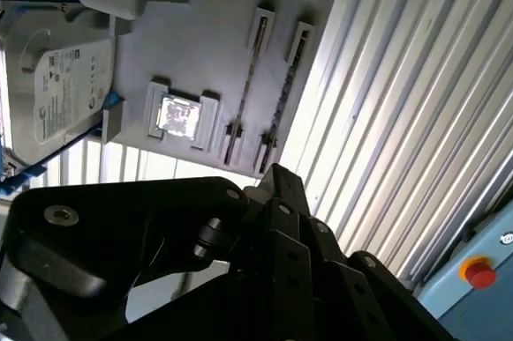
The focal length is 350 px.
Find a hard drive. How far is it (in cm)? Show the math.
Location: (52, 49)
Opposite edges: (48, 4), (59, 148)
Size in pixels = √((59 - 48)² + (148 - 4)²) = 144 px
Physical size ≈ 9.6 cm
Depth = focal length × physical size / size in pixels = 350 × 9.6 / 144 = 23.3 cm
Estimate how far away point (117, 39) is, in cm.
30.4
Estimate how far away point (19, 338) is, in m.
0.08
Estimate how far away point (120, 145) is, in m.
0.36
